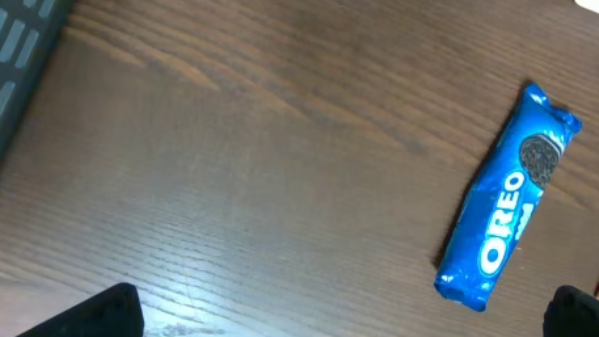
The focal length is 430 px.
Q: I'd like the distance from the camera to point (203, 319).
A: 35.2 centimeters.
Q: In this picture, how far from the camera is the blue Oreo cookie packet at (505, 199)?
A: Around 33.5 centimeters.
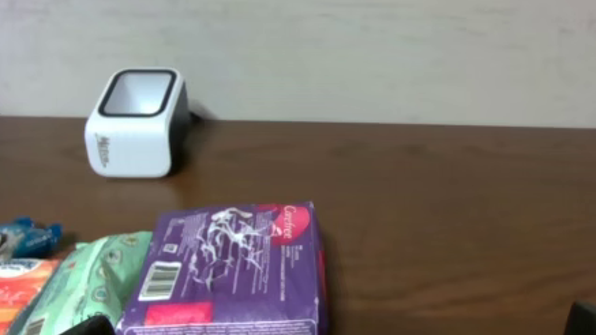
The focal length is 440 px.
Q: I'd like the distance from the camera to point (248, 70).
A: 58.4 centimeters.
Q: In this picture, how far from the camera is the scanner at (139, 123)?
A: Around 46.5 centimeters.
